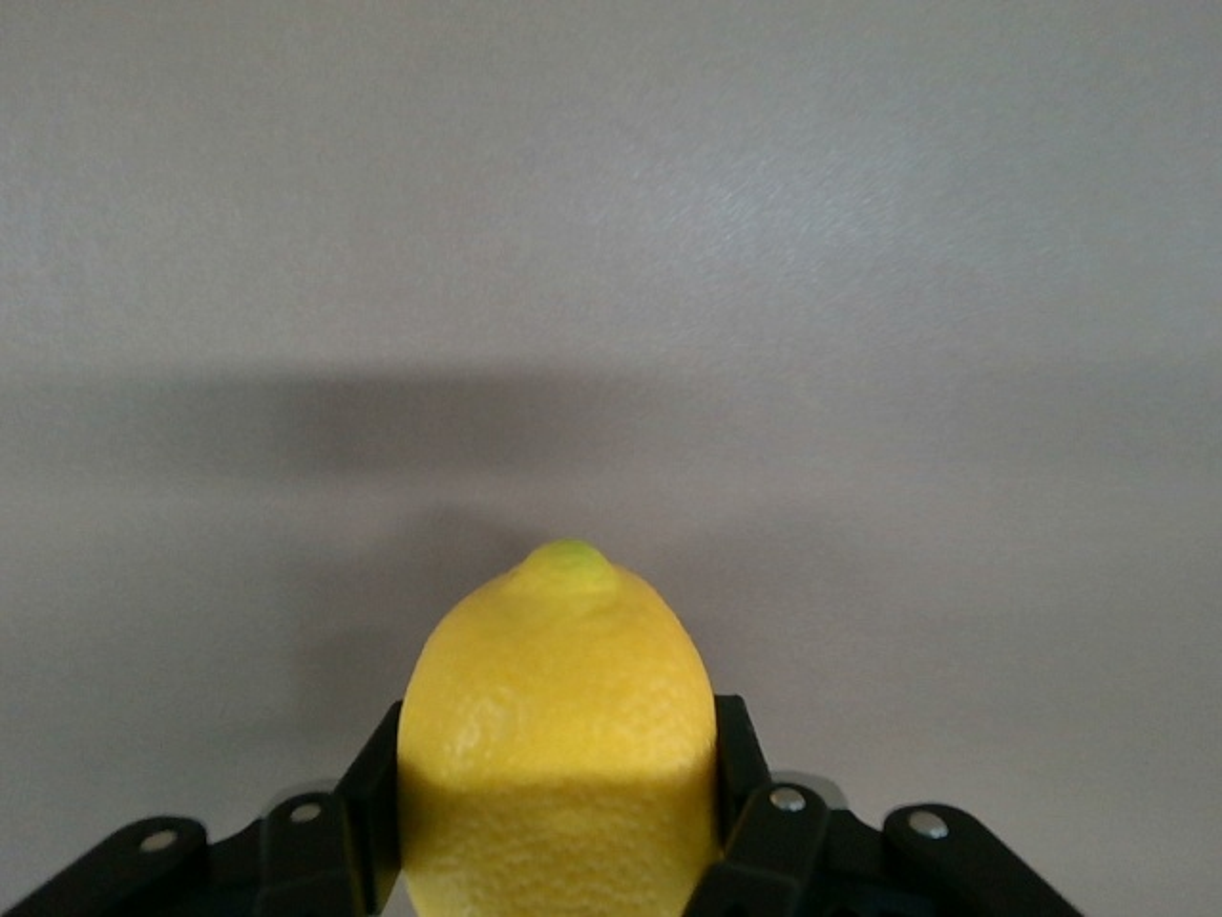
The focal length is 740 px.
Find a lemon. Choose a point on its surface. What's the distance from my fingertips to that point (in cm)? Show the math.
Where the fingertips would meet: pixel (567, 730), depth ≈ 16.4 cm
Lemon: pixel (558, 726), depth ≈ 12.9 cm
Ahead = object depth - fingertip depth = 12.9 - 16.4 = -3.5 cm
Right of the fingertips ≈ 0.1 cm
Down from the fingertips ≈ -1.3 cm
Straight-line distance = √(ahead² + right² + down²) = √((-3.5)² + 0.1² + (-1.3)²) = 3.7 cm
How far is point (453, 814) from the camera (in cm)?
12.6
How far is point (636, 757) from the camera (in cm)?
12.9
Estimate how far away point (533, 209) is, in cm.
19.6
